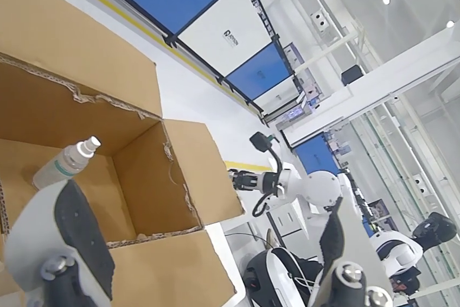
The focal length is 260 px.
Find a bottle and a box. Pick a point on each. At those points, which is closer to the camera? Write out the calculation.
Bottle: at (69, 165), depth: about 36.6 cm
Box: at (34, 85), depth: about 31.9 cm
Depths: 31.9 < 36.6
Closer: box
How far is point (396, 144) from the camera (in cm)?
599.8
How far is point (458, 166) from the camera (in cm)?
529.5
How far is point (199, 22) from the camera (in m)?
2.89
